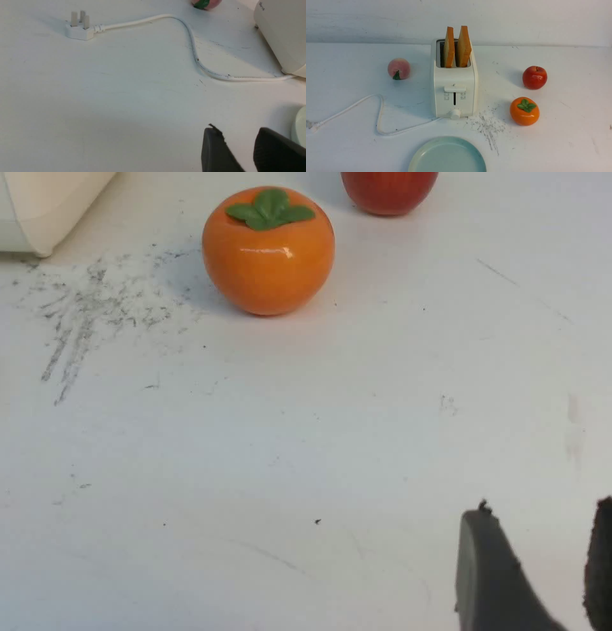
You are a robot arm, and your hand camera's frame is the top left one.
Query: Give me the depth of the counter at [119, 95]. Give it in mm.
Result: 251 mm
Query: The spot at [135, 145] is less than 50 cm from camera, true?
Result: yep
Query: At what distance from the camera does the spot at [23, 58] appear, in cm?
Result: 24.2 cm
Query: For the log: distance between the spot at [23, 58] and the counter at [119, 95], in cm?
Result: 11.4 cm
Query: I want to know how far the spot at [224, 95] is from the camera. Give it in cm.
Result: 31.7 cm
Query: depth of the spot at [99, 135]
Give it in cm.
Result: 20.9 cm
